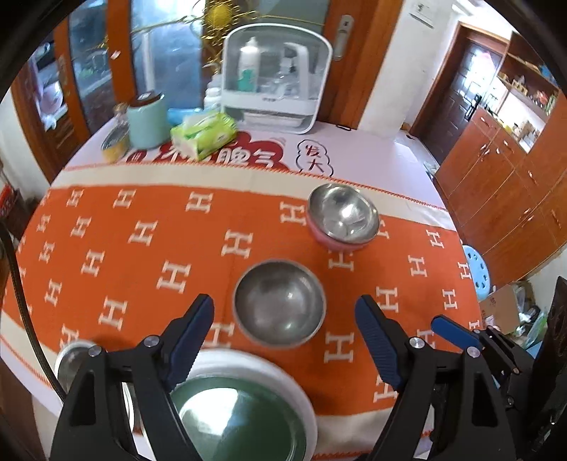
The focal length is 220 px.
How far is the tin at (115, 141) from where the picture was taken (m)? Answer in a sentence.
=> From where the picture was taken, the tin at (115, 141) is about 0.386 m away.
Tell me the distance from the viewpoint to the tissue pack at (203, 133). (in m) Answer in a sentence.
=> Seen from the camera, the tissue pack at (203, 133) lies at a depth of 0.406 m.
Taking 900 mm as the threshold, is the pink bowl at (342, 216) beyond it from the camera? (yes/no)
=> No.
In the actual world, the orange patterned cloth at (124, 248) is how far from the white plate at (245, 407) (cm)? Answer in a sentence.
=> From the orange patterned cloth at (124, 248) to the white plate at (245, 407) it is 30.6 cm.
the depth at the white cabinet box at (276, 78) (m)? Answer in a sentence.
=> Measured from the camera, the white cabinet box at (276, 78) is 0.429 m away.
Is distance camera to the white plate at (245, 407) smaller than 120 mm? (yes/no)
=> No.
